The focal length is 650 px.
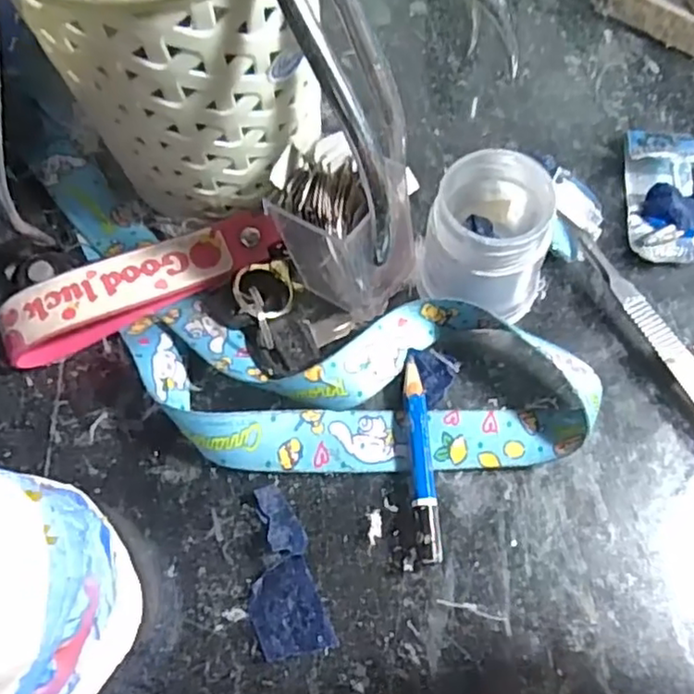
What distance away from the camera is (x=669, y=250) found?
0.247 metres

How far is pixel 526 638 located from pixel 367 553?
54 mm

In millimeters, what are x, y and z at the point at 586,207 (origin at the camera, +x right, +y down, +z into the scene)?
(94, -54, 256)

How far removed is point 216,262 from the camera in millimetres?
242

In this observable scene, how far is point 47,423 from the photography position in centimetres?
23.1

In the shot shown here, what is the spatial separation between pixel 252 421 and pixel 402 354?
56mm

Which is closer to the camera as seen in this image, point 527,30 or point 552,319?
point 552,319

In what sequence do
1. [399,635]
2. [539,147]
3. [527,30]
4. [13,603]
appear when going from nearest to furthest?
[13,603] → [399,635] → [539,147] → [527,30]

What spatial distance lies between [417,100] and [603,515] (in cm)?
18.7

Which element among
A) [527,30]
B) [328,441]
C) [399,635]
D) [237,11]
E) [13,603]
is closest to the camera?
[13,603]

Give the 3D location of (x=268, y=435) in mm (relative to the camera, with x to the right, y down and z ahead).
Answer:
(-26, 29, 216)

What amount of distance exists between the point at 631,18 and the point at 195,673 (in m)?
0.319

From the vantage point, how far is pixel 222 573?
20.8cm

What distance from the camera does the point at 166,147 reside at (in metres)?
0.217

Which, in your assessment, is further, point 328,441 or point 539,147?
point 539,147

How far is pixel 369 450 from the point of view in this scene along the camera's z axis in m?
0.220

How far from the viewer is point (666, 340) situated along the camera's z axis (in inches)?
8.85

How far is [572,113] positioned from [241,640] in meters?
0.243

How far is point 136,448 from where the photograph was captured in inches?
8.88

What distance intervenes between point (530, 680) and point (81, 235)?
8.82 inches

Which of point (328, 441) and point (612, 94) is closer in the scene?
point (328, 441)

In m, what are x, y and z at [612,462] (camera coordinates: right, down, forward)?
(0.089, 0.038, 0.219)

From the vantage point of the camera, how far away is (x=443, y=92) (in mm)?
289
